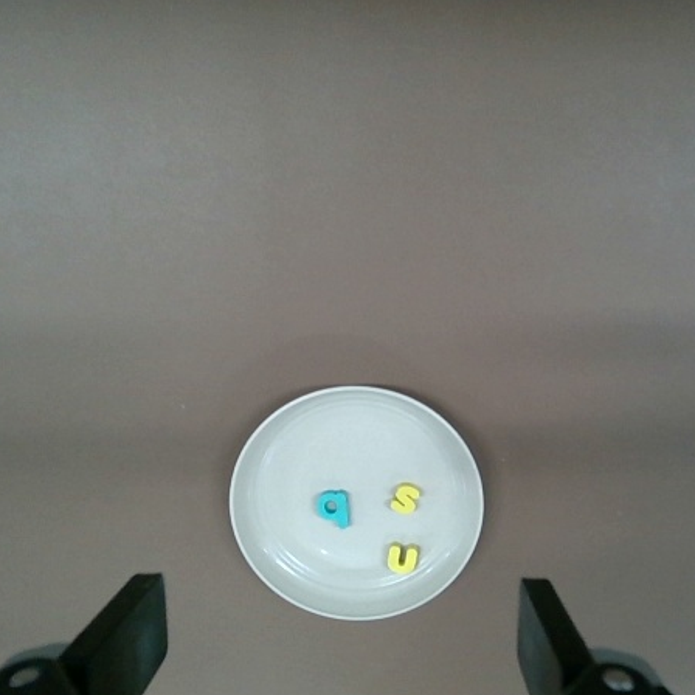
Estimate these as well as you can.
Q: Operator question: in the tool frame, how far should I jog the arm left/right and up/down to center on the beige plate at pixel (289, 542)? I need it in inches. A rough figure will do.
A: left 3 inches / down 5 inches
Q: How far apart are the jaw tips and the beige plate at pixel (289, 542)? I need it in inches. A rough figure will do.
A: 14 inches
